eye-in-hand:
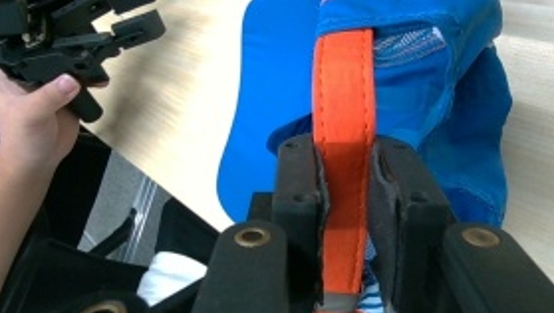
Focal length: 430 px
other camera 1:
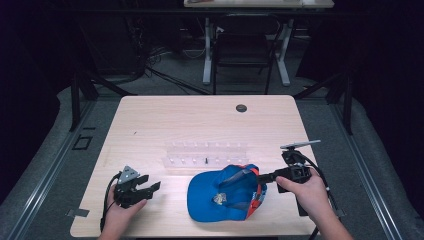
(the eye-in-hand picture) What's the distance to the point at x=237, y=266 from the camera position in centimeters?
About 6.5 cm from the camera.
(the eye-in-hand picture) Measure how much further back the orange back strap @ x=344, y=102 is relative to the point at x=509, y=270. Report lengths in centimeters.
It's 4.9 cm farther away.
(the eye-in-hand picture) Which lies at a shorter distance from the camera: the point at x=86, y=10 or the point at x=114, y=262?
Going with the point at x=86, y=10.
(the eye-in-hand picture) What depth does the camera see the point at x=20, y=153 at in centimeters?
I'd say 39.3 cm.
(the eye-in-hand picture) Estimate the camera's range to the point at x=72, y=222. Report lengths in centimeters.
Looks like 145.6 cm.
